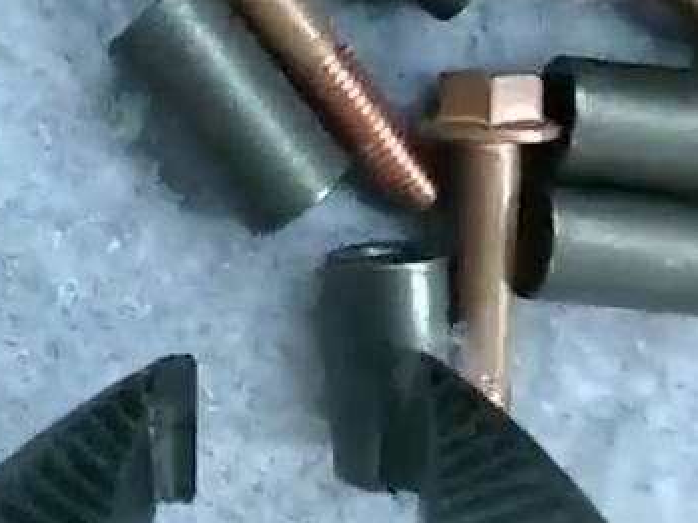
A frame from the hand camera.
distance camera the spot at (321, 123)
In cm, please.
13.0 cm.
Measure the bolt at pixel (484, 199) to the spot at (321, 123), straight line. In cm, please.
2.6 cm.
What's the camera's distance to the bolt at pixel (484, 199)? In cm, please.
13.0 cm.
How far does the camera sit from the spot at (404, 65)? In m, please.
0.136 m.
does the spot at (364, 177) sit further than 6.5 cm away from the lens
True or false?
True.
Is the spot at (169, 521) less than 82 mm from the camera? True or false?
False.
